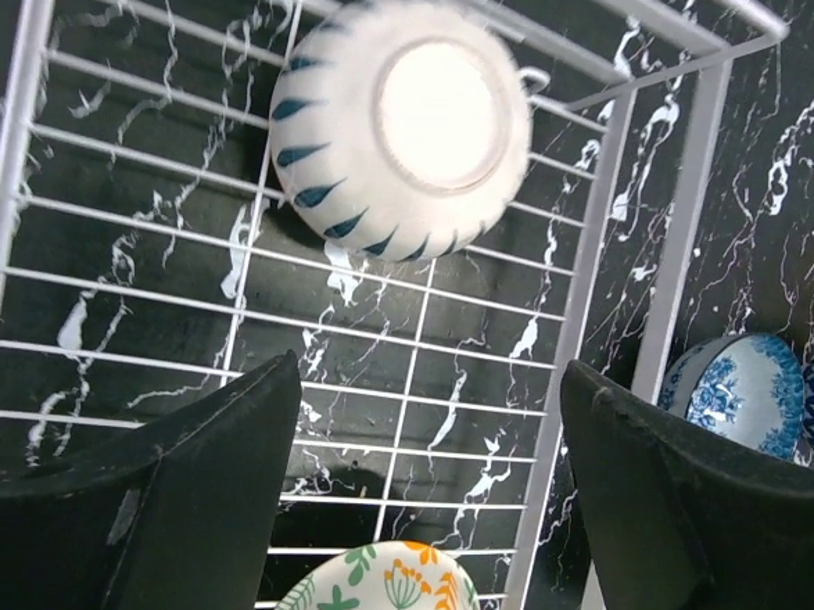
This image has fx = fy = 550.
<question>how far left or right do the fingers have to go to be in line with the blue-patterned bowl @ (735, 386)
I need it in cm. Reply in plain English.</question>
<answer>The left/right gap between the gripper fingers and the blue-patterned bowl @ (735, 386) measures 22.3 cm right.</answer>
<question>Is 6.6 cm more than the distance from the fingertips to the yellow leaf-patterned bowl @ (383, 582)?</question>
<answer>no</answer>
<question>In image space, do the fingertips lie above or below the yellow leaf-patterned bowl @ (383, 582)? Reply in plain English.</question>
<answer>The fingertips appear above the yellow leaf-patterned bowl @ (383, 582) in the photo.</answer>
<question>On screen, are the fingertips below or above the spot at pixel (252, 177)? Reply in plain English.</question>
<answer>The fingertips appear below the spot at pixel (252, 177) in the photo.</answer>
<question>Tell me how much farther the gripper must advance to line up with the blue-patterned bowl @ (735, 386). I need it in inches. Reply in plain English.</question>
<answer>The remaining forward travel before the fingers are even with the blue-patterned bowl @ (735, 386) is 4.9 in.</answer>
